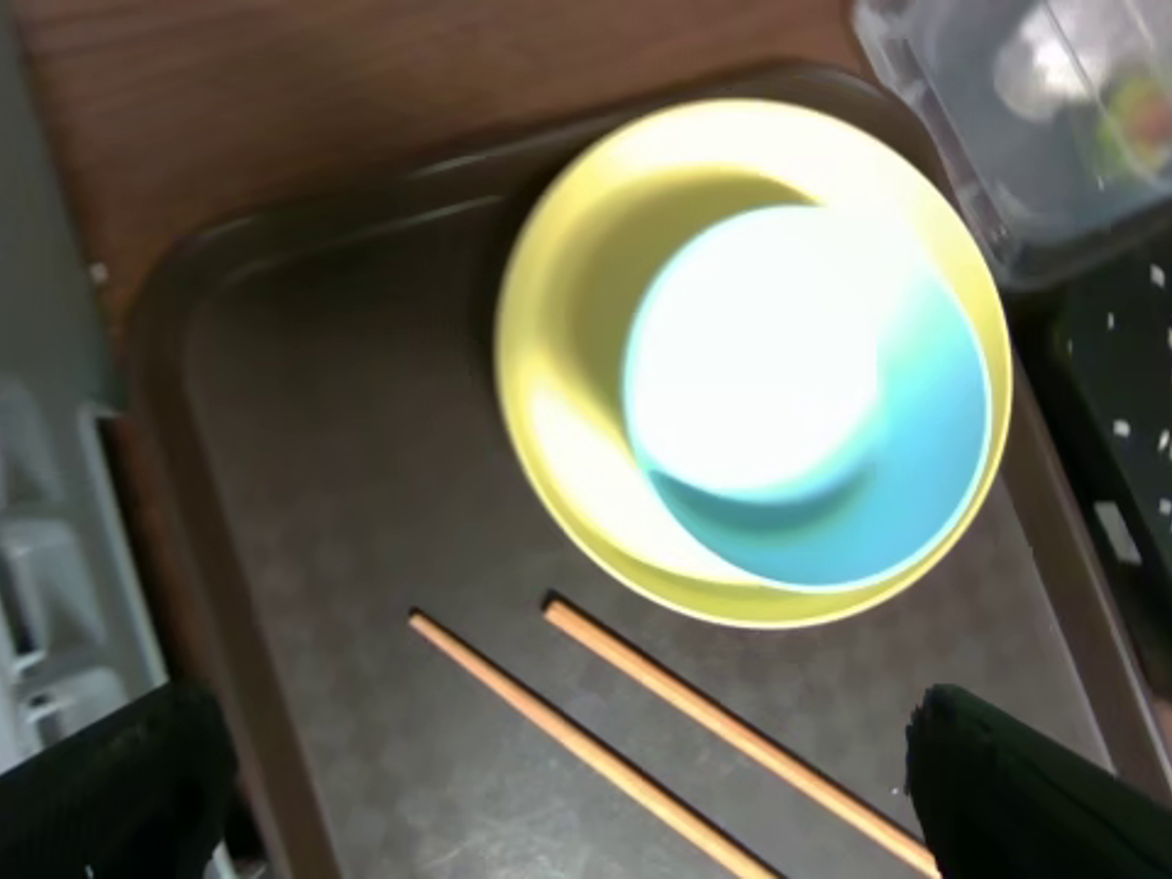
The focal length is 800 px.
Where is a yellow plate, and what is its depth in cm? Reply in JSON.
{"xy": [714, 159], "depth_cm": 29.3}
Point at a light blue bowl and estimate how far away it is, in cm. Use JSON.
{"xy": [826, 533], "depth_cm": 27.4}
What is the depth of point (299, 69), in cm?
28.8
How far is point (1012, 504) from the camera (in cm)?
30.0
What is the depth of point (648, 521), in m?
0.279
